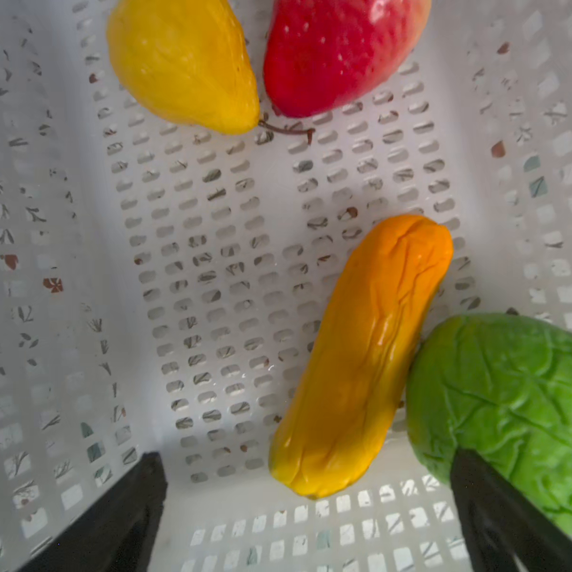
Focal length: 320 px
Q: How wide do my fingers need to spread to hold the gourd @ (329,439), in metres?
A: About 0.038 metres.
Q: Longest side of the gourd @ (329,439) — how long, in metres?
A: Probably 0.116 metres.
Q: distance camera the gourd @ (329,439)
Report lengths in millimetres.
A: It's about 126 millimetres away.
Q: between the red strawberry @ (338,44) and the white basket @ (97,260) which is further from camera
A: The farther one is the white basket.
